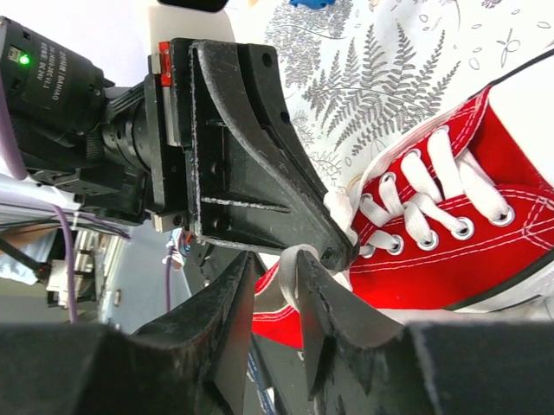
Of point x=240, y=206 and point x=492, y=191, the camera is closer to point x=492, y=191.
The distance from the camera to point x=139, y=68 comes out to 68.0 centimeters.
The distance from the camera to point x=316, y=19 comes out to 36.1 centimeters.
Seen from the camera, point x=380, y=42 lies at a depth of 28.4 centimeters.
The distance of point x=139, y=68 from point x=492, y=191 is about 67.5 centimeters.
Out of point x=537, y=79 and point x=206, y=375, closest to the camera is point x=206, y=375.
The distance of point x=380, y=42 from point x=240, y=206 is about 18.4 centimeters.
